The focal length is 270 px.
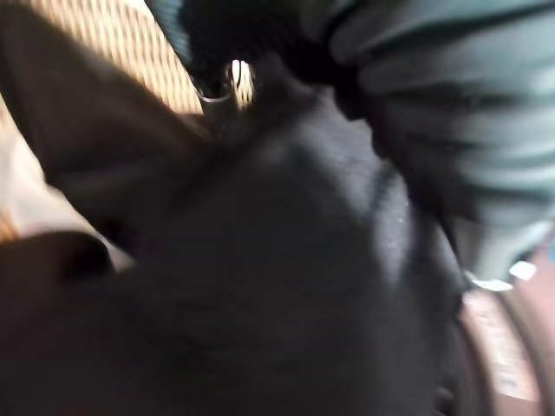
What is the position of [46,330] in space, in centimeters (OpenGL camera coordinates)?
(-7.8, -3.6, -9.0)

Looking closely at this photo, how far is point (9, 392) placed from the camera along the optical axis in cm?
7.5

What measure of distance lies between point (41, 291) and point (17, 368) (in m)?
0.029

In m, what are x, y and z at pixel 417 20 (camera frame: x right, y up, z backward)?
(0.032, 0.048, -0.064)

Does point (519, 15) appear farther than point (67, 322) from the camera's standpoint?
No

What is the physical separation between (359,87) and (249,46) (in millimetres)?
38

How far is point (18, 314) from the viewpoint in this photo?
9.2 cm

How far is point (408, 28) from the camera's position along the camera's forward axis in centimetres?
6.3

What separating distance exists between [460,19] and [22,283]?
16.3 cm

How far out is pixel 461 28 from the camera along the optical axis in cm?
6.8

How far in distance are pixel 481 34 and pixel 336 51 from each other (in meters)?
0.036

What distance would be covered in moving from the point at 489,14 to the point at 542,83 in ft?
0.078

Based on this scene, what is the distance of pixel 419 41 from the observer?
2.58 inches

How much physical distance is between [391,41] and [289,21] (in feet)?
0.097

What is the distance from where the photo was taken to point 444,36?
2.74 inches

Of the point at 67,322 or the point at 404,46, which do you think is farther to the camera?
the point at 67,322

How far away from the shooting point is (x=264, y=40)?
0.268ft

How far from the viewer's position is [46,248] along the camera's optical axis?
0.379 ft

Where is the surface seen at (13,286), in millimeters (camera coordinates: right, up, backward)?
(-100, -23, -100)

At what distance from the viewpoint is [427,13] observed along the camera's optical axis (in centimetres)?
6.6
